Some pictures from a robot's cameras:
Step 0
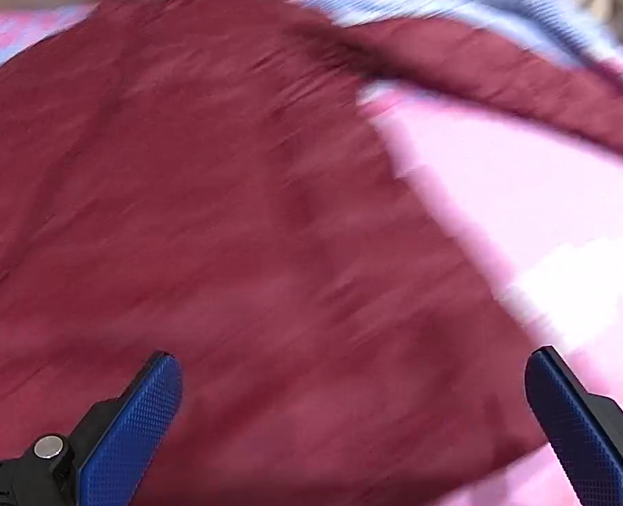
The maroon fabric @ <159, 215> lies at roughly 9in from the camera.
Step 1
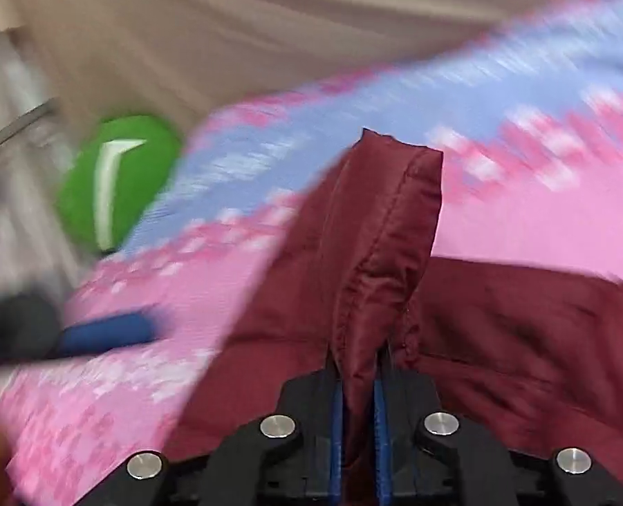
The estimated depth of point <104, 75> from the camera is 36in.
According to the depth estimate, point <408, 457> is 3in from the camera.
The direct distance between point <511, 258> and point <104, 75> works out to 40in.
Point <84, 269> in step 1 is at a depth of 40in.
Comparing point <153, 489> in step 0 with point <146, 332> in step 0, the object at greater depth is point <146, 332> in step 0.
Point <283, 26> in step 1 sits 27in from the camera.
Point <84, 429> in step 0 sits 3in from the camera.
